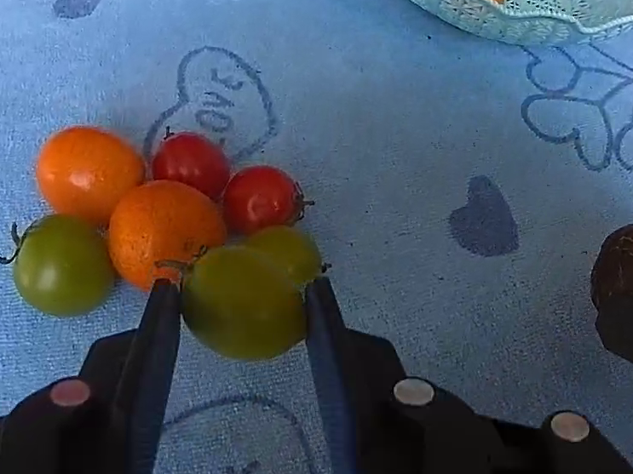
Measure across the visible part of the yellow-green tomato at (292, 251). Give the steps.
Actual size: about 2.4 cm
Edges: (263, 229), (321, 274)
Size in the image = sqrt((321 - 263)^2 + (274 - 229)^2) = 73 px
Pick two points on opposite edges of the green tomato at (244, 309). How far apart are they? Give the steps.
Actual size: about 2.7 cm
Edges: (244, 246), (244, 359)
Size in the image = 359 - 246 = 113 px
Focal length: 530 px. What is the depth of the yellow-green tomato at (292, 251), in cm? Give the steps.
Depth = focal length * actual size / size in the image = 530 * 2.4 / 73 = 17.4 cm
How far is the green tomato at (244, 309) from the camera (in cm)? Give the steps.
Depth = focal length * actual size / size in the image = 530 * 2.7 / 113 = 12.7 cm
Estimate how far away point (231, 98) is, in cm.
24.4
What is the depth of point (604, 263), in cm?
12.8
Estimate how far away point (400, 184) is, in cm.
20.9
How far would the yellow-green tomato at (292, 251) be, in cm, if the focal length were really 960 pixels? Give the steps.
Depth = focal length * actual size / size in the image = 960 * 2.4 / 73 = 31.6 cm
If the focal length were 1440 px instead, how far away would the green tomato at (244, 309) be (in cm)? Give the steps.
Depth = focal length * actual size / size in the image = 1440 * 2.7 / 113 = 34.4 cm
